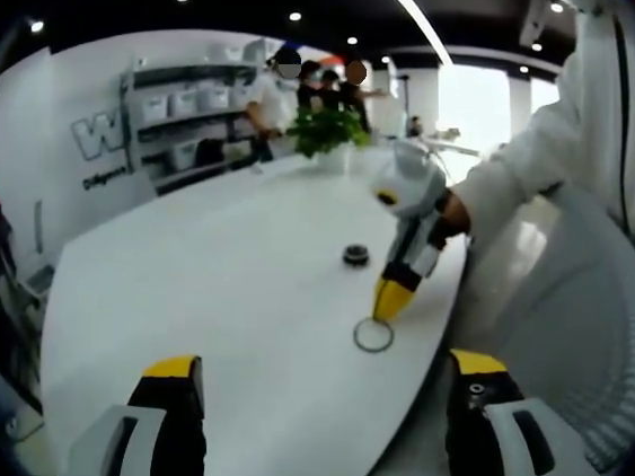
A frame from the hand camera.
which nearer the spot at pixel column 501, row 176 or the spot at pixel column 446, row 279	the spot at pixel column 501, row 176
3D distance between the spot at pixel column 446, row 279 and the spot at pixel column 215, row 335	321 mm
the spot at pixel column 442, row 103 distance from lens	4058 mm
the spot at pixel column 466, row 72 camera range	3386 mm
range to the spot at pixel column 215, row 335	249 mm
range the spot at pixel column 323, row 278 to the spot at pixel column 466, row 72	5594 mm
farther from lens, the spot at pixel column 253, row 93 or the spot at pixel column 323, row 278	the spot at pixel column 253, row 93
